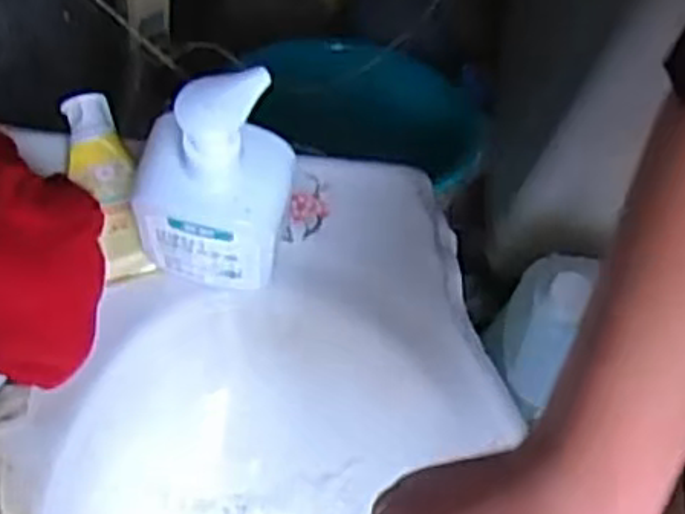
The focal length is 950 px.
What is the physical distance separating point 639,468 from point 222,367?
13.41 inches

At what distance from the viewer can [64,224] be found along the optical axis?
1.822 ft

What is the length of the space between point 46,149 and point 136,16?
0.469 metres

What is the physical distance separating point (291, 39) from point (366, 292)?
0.931m

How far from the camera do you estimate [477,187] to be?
145.2cm

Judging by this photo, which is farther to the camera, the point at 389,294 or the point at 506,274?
the point at 506,274

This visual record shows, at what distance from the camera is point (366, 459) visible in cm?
65.7

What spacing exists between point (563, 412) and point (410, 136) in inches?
42.49

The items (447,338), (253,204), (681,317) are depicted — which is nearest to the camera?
(681,317)

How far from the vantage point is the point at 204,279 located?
595 mm

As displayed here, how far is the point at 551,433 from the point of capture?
36.1 cm

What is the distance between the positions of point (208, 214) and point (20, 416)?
0.178 meters

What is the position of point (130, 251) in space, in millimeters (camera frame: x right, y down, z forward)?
(-136, -3, 609)

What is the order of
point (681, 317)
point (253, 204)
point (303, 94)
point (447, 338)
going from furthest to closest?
point (303, 94) > point (447, 338) > point (253, 204) > point (681, 317)

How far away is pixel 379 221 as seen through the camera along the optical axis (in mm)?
645

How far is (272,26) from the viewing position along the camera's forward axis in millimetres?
1499

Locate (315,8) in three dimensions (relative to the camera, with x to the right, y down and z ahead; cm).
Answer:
(-4.3, -39.6, 153.0)

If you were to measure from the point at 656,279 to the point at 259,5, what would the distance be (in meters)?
1.223

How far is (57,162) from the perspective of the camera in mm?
631

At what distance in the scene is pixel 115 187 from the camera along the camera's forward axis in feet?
2.034

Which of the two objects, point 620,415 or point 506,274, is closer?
point 620,415

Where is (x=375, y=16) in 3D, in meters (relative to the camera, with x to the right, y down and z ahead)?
(0.053, -0.396, 1.581)

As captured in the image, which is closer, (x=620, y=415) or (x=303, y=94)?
(x=620, y=415)
